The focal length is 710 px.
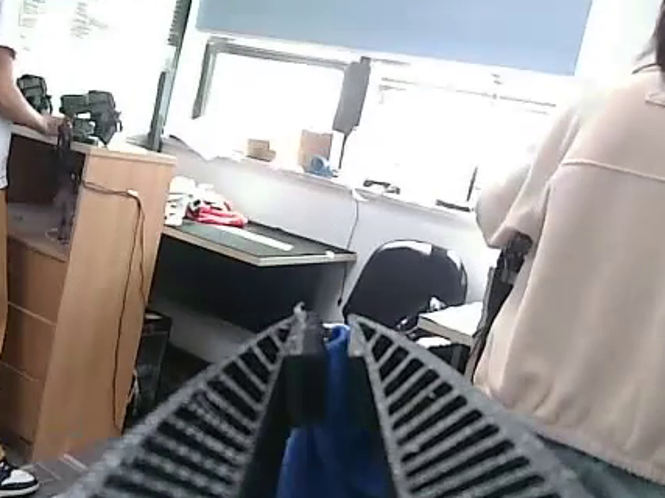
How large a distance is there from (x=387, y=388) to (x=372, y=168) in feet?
8.534

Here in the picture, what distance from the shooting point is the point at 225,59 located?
308.7 centimetres

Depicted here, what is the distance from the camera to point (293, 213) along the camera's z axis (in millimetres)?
2766

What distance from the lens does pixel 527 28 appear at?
7.503 feet

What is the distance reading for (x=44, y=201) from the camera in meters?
2.181

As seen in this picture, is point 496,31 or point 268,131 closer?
point 496,31

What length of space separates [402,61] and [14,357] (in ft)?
5.252

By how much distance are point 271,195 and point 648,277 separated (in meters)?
1.952

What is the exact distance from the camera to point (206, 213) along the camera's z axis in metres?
2.570

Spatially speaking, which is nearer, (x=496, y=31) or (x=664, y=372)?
(x=664, y=372)

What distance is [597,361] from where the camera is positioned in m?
1.054

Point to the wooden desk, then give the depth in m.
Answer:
(83, 293), 2.045 m

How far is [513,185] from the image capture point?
4.205 feet

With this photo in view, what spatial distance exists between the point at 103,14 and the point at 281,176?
1.014 m

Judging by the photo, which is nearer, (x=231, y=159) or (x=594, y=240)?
(x=594, y=240)

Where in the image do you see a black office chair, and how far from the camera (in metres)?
[404, 282], 2.334 metres

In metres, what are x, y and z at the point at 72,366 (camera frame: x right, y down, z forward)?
(-0.740, 0.333, 2.088)

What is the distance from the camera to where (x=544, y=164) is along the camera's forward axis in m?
1.203

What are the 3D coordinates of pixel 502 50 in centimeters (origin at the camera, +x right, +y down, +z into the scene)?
(57.2, -66.9, 233.4)
